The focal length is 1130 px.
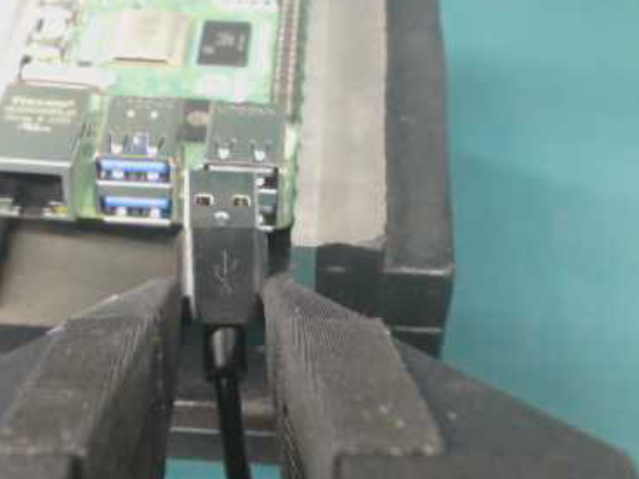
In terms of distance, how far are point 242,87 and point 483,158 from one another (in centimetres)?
11.3

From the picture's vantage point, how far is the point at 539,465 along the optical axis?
0.299 ft

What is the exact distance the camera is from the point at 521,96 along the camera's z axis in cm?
36.2

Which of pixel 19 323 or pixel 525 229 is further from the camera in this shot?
pixel 525 229

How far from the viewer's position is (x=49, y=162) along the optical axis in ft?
0.651

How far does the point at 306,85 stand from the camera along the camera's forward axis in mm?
246

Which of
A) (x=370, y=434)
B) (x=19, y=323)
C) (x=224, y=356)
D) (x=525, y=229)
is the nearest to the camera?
(x=370, y=434)

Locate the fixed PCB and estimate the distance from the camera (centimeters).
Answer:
[157,39], 25.4 centimeters

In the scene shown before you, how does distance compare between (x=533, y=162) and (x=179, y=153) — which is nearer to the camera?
(x=179, y=153)

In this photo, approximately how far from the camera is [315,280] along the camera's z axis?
0.215m

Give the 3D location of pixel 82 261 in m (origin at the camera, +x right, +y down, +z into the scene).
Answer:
(-0.050, 0.005, 0.237)

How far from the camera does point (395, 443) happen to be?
0.094 m

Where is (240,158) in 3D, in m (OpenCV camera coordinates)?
(-0.014, -0.014, 0.201)

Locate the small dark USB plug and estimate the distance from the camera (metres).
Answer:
[223, 259], 0.176 metres

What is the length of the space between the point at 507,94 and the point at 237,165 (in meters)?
0.181

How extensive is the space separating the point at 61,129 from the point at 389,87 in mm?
85

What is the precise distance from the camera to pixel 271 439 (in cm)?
24.3

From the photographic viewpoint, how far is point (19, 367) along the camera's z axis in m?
0.109

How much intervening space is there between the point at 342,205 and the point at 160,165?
37 millimetres
